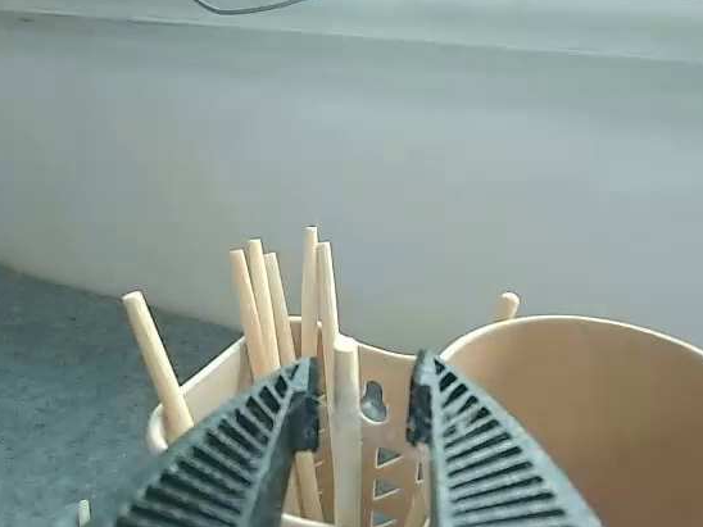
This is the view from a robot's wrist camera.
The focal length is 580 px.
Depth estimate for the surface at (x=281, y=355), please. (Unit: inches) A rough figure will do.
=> 8 inches
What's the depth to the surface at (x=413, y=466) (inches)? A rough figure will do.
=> 8 inches
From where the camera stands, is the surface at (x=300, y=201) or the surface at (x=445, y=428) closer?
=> the surface at (x=445, y=428)
